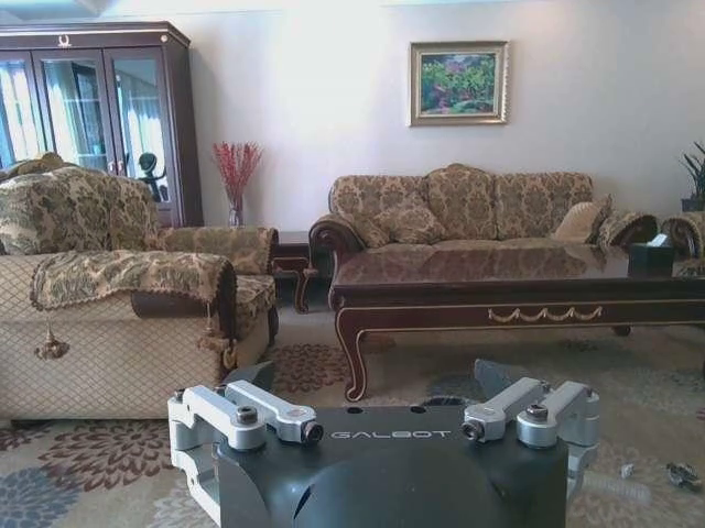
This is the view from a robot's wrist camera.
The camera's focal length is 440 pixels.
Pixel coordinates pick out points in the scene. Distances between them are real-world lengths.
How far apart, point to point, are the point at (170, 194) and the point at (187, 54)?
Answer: approximately 116 centimeters
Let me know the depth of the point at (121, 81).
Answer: approximately 321 centimeters
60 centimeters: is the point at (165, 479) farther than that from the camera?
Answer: yes
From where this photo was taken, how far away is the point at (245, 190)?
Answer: approximately 372 centimeters
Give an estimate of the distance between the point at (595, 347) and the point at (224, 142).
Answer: approximately 311 centimeters
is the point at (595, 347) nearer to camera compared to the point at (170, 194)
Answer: yes
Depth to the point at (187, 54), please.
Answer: approximately 346 centimeters
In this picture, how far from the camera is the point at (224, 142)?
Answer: approximately 364 centimeters
